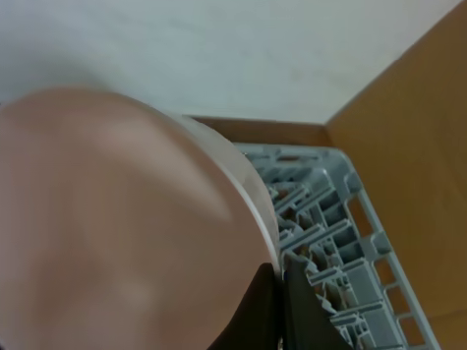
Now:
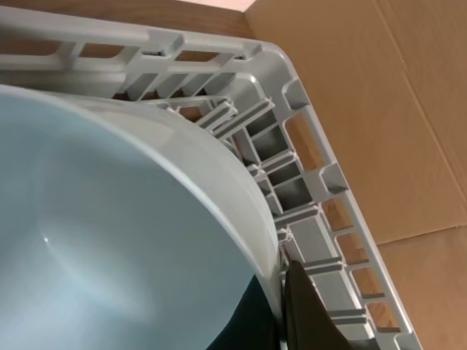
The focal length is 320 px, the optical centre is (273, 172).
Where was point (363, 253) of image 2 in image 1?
[406, 304]
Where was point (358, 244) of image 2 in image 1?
[402, 296]
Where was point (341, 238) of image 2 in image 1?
[389, 291]
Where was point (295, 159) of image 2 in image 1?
[350, 225]
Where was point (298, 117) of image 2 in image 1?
[355, 198]
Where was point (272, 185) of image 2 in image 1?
[337, 246]
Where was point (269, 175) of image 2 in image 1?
[334, 237]
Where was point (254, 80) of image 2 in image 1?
[325, 172]
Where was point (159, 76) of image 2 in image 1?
[266, 169]
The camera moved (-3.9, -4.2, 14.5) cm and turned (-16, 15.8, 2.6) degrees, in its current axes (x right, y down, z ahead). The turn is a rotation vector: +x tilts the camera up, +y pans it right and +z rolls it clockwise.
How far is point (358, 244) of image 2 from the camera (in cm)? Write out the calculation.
Same point in image 1: (402, 296)
Lens distortion: small
Without the rotation = (402, 296) rotated by (16, -15.8, -2.6) degrees = (305, 193)
Parallax in x = 305 - 358 = -53 px
Pixels from centre = 305 - 273 = 32 px
Depth = (focal length * move right - pixels from centre * move ahead) / parallax = (320 * (-3.9) - 32 * 14.5) / (-53) = (-1248 - 464) / (-53) = -1712 / (-53) = 32.3 cm
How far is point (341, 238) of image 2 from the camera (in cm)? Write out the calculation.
Same point in image 1: (389, 291)
Lens distortion: small
Without the rotation = (389, 291) rotated by (16, -15.8, -2.6) degrees = (295, 190)
Parallax in y = 190 - 238 = -48 px
Pixels from centre = 190 - 172 = 18 px
Depth = (focal length * move down - pixels from centre * move ahead) / parallax = (320 * (-4.2) - 18 * 14.5) / (-48) = (-1344 - 261) / (-48) = -1605 / (-48) = 33.4 cm
